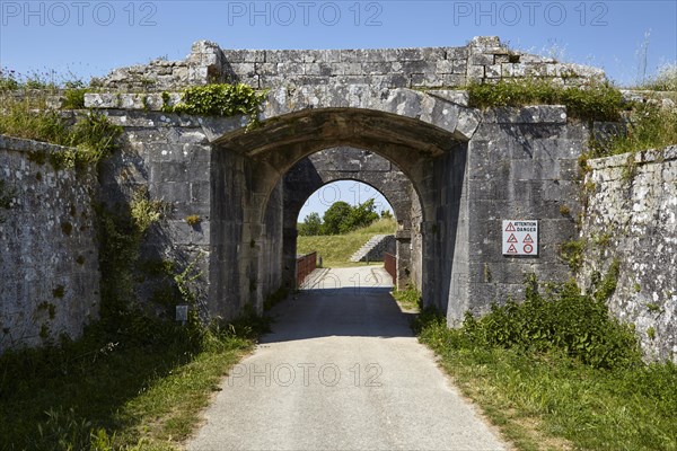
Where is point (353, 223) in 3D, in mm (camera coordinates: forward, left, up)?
(47781, -1270, 141)

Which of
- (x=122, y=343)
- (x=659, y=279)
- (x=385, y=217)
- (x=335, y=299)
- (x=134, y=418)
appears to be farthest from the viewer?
(x=385, y=217)

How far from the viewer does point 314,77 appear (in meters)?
9.66

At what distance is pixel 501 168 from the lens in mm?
8422

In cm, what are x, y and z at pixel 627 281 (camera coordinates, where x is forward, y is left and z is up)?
(712, -360, -69)

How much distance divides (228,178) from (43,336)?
4.01 meters

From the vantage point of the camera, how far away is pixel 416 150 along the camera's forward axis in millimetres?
11828

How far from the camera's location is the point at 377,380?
6.99 meters

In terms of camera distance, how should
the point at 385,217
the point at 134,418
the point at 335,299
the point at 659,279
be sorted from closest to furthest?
the point at 134,418, the point at 659,279, the point at 335,299, the point at 385,217

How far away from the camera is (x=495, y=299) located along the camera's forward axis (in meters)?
8.38

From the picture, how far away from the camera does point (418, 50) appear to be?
9484mm

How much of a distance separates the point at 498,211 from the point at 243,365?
13.9ft

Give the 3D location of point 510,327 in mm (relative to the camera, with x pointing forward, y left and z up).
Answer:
(8047, -2416, -1434)

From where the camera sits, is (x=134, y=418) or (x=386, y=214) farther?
(x=386, y=214)

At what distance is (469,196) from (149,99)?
4.96m

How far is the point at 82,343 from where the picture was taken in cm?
728

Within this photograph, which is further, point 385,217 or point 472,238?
point 385,217

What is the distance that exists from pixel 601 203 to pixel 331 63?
483 centimetres

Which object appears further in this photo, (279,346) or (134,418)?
(279,346)

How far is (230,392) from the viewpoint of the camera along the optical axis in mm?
6387

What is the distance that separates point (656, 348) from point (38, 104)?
8782mm

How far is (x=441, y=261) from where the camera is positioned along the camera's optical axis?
1052 centimetres

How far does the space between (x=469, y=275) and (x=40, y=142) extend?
5.97m
